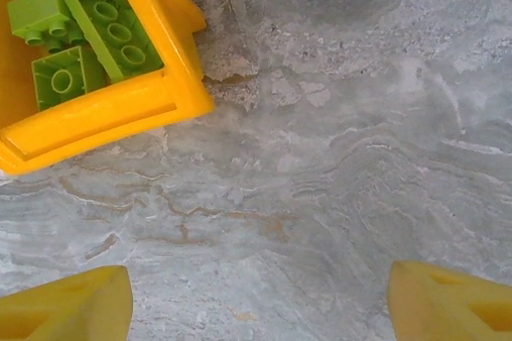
Q: Does the ray from the fingers go within 4 cm of the lime green brick located at 71,73?
A: No
Q: How far should the end effector advance along its axis to be level with the lime green brick located at 71,73? No need to be exact.
A: 14 cm
